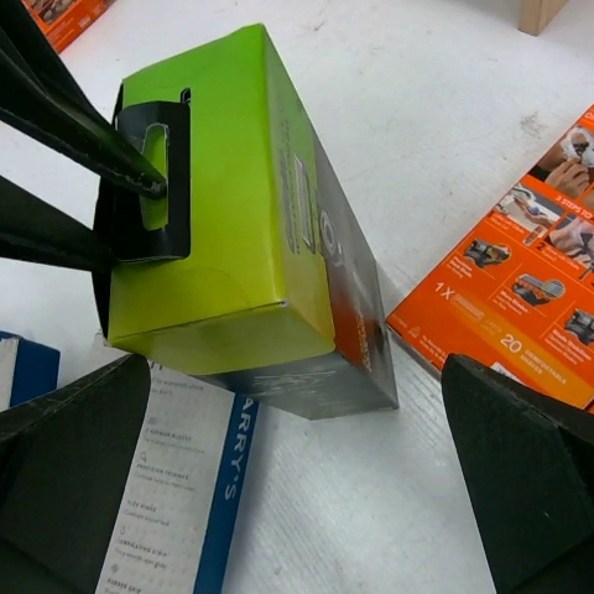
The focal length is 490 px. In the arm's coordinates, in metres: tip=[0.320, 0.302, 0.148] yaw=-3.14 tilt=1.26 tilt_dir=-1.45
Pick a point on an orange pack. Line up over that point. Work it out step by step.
Orange pack: at (574, 271)
Where the gripper would land: (285, 356)
Offset right in the image ≈ 0.110 m
Offset up in the image ≈ 0.064 m
Image right, in the arm's axes = (cos(yaw), sin(yaw)) = (cos(-3.14), sin(-3.14)) = (-1.000, -0.002)
Image up, in the arm's axes = (-sin(yaw), cos(yaw)) = (0.002, -1.000)
Move = offset right · image right + offset up · image up = 0.110 · (-1.000, -0.002) + 0.064 · (0.002, -1.000) = (-0.110, -0.064) m
Target = tip + move = (0.320, 0.302) + (-0.110, -0.064) = (0.210, 0.238) m
Distance to move = √((-0.110)² + (-0.064)²) = 0.127 m
Already lined up (within 0.02 m)? 0.127 ≥ 0.02, so no
